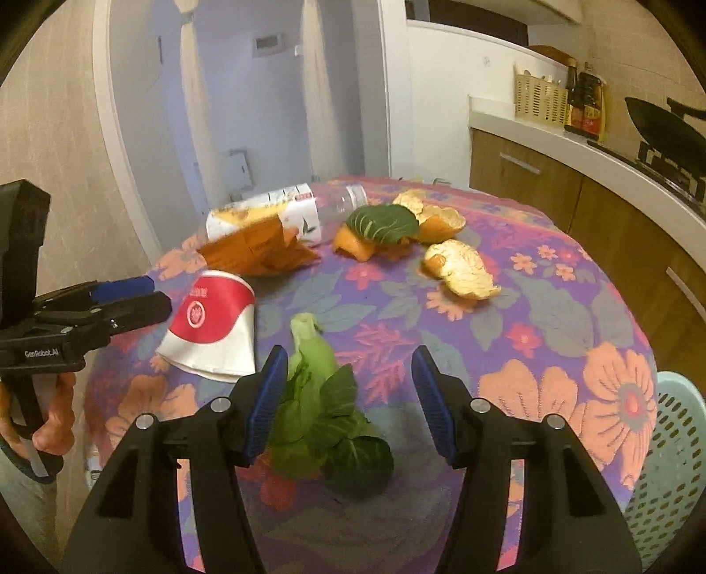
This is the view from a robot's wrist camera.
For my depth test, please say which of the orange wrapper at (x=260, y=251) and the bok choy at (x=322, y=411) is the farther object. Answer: the orange wrapper
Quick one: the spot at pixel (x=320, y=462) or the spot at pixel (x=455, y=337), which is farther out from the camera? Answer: the spot at pixel (x=455, y=337)
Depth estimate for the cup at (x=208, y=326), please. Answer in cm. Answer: around 17.8 centimetres
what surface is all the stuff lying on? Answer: It's on a table with a purple floral covering.
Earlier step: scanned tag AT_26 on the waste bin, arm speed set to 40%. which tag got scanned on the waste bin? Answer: AT_26
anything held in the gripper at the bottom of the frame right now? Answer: No, its jaws are open and not holding anything.
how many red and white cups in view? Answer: Just one
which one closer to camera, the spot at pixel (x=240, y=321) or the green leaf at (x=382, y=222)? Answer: the spot at pixel (x=240, y=321)
